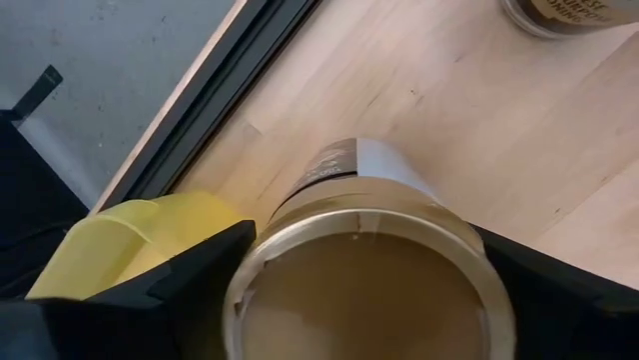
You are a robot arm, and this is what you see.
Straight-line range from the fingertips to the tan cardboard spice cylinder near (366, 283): 1.7 in.
